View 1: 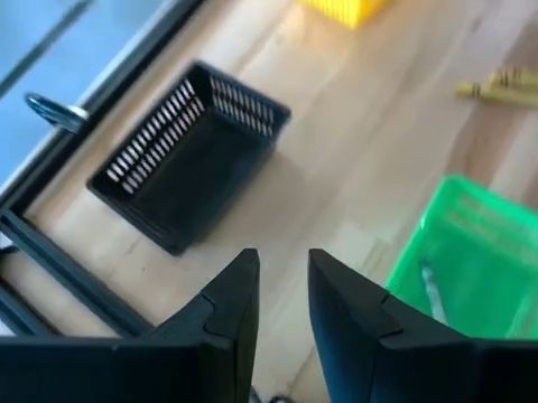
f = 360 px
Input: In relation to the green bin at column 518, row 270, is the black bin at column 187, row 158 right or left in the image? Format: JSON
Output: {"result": "left"}
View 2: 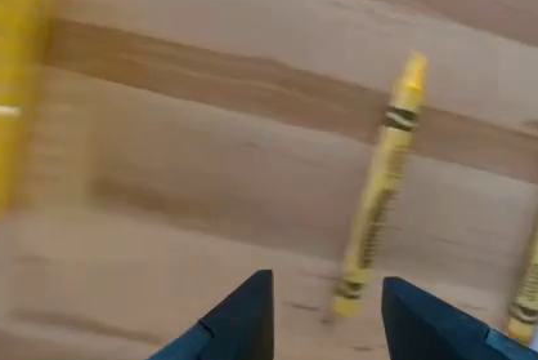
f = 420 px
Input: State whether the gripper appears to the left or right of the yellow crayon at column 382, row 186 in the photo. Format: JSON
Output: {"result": "left"}
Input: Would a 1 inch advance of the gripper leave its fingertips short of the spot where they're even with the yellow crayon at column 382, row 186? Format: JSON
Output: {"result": true}
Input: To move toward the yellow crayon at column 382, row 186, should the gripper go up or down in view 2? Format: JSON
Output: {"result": "up"}
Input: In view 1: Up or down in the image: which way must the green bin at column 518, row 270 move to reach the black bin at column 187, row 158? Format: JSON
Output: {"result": "up"}
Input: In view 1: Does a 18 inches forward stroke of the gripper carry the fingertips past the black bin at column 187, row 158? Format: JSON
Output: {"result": true}
